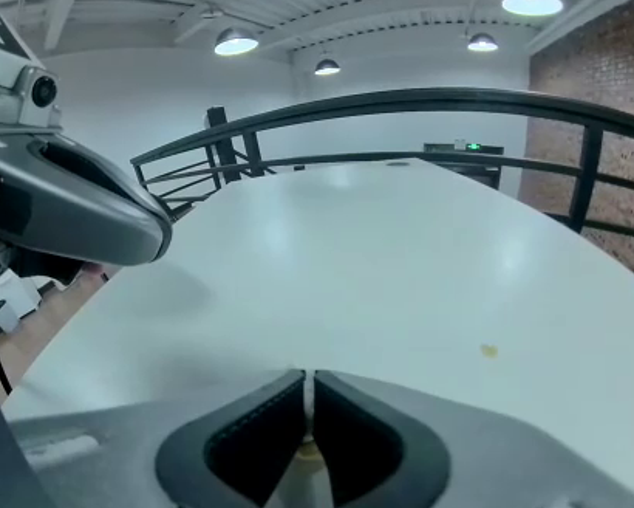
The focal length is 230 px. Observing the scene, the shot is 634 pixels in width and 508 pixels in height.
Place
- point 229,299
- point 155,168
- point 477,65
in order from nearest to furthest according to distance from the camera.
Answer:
point 229,299 → point 155,168 → point 477,65

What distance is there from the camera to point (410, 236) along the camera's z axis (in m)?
0.25

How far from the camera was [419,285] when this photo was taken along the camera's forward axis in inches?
7.15

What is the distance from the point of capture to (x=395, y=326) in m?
0.15

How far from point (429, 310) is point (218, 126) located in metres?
1.32

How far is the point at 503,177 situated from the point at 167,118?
23.541 ft

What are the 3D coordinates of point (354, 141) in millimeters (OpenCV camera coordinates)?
(970, -2839, 5541)

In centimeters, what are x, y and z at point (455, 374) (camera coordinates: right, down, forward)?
(7.8, 6.8, 11.3)

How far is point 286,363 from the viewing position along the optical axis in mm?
136

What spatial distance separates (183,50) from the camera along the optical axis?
2699 mm

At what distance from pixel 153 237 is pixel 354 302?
14.0cm

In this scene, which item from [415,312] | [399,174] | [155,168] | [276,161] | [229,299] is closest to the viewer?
[415,312]

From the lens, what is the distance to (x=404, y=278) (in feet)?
0.64

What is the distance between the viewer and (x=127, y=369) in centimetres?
13.3

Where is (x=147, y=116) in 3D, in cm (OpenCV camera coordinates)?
(-243.7, -198.7, 261.9)

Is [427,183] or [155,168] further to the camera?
[155,168]

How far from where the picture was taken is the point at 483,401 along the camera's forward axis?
0.313 feet

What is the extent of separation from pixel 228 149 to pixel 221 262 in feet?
8.88

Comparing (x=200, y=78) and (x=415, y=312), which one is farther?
(x=200, y=78)

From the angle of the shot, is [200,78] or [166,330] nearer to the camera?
[166,330]

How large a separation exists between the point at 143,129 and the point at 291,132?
3.42m

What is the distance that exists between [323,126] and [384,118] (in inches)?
59.90

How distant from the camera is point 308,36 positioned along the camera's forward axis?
3.76 meters
